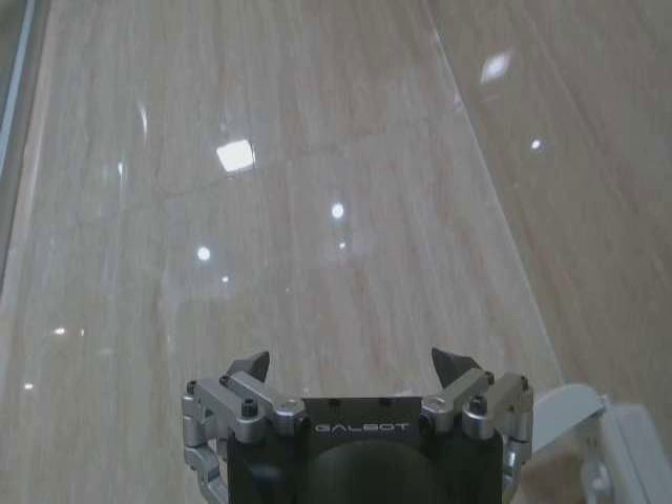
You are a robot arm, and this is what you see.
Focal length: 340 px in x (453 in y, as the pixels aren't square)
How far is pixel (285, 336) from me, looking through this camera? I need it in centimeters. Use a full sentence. In camera coordinates, pixel (285, 336) has a depth of 60.9 centimeters.
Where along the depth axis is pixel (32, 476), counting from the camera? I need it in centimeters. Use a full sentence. In this image, the depth of pixel (32, 476) is roughly 57.8 centimeters.
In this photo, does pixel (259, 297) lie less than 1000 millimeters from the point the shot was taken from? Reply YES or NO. YES
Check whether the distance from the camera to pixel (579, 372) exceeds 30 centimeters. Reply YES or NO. YES
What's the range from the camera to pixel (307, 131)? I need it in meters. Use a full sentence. Measured from the camera, pixel (307, 131) is 0.779 meters away.
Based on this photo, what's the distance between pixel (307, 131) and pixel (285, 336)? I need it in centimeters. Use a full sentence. The distance separating pixel (307, 131) and pixel (285, 336) is roughly 36.2 centimeters.
